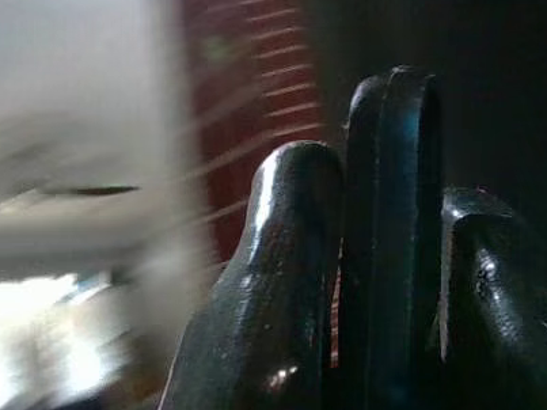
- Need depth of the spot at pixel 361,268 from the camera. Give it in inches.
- 3.0 inches
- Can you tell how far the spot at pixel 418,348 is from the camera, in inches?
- 2.8 inches
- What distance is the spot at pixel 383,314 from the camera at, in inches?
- 2.9 inches
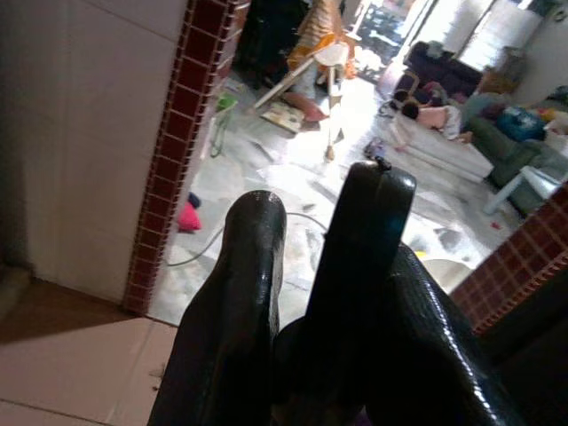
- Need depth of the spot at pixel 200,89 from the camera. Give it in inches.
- 24.6 inches
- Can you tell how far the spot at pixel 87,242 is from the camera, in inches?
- 34.5 inches
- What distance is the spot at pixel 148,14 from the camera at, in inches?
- 22.4 inches
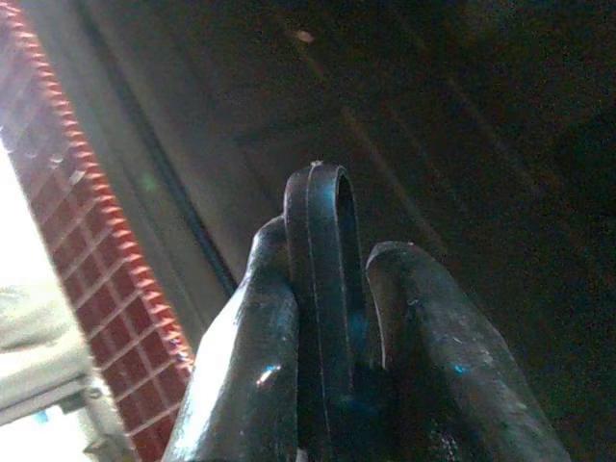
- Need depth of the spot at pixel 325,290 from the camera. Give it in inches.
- 2.7 inches
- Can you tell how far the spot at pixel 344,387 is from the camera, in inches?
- 2.7 inches
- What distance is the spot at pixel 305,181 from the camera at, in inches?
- 2.9 inches
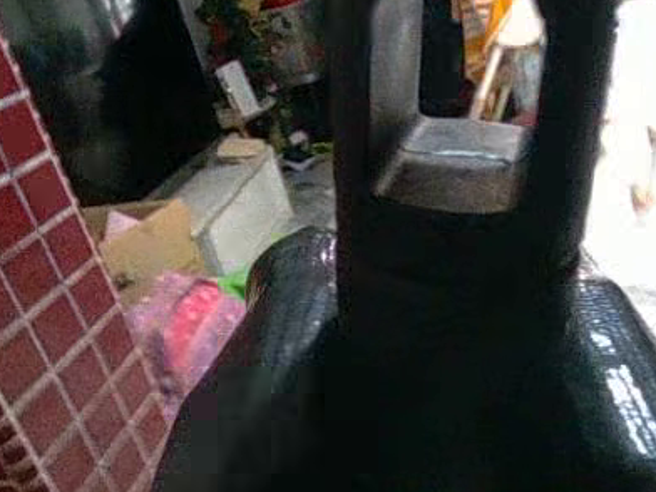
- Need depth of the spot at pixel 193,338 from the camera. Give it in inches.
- 35.3 inches
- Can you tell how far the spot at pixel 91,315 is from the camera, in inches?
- 23.6 inches
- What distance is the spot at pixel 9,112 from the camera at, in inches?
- 21.1 inches
